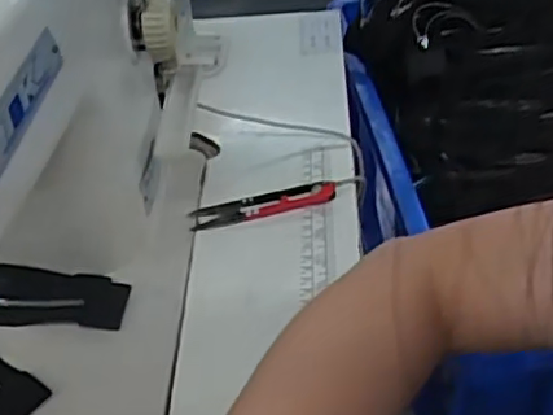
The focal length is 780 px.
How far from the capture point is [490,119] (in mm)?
868

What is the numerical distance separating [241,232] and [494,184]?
1.425 feet

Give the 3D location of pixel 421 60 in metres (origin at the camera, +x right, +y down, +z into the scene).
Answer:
(0.141, -0.143, 0.767)

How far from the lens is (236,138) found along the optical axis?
627 millimetres

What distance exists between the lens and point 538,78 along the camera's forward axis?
80.7 centimetres

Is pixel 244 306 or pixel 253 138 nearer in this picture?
pixel 244 306

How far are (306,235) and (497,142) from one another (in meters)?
0.415

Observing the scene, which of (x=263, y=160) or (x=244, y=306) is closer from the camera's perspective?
(x=244, y=306)

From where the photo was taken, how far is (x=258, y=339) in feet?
1.556

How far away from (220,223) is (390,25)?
0.322m

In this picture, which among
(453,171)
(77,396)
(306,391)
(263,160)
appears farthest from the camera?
(453,171)

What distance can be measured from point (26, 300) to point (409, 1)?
0.478 metres

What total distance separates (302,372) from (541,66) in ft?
1.929

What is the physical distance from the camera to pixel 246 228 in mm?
549

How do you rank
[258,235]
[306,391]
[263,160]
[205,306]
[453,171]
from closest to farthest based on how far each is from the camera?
[306,391]
[205,306]
[258,235]
[263,160]
[453,171]

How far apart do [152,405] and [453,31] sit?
493mm

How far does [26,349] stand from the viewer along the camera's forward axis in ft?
1.559

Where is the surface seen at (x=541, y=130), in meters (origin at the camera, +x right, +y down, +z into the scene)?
(0.295, -0.086, 0.877)

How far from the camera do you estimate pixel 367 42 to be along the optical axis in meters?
0.767

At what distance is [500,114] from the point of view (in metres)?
0.867

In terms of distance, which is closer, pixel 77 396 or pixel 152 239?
pixel 77 396

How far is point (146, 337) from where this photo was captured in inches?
18.74

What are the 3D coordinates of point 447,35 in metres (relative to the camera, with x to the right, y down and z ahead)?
(0.165, -0.166, 0.760)
